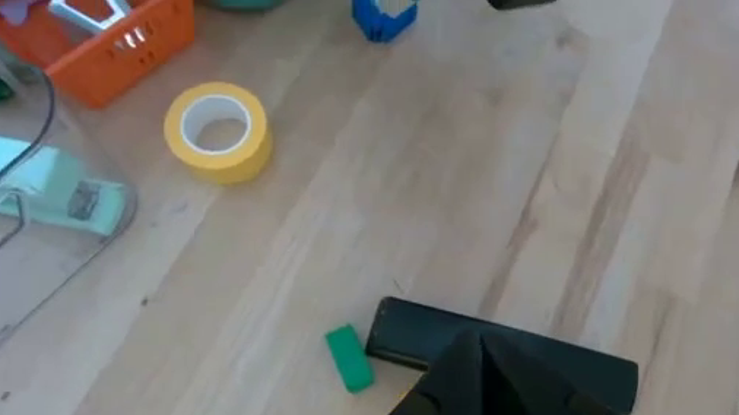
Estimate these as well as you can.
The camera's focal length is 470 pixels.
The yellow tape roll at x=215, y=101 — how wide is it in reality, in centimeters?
roughly 6.0 centimeters
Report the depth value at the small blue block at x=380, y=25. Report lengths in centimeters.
roughly 34.2 centimeters
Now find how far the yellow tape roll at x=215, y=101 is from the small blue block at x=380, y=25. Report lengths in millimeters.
roughly 129 millimeters
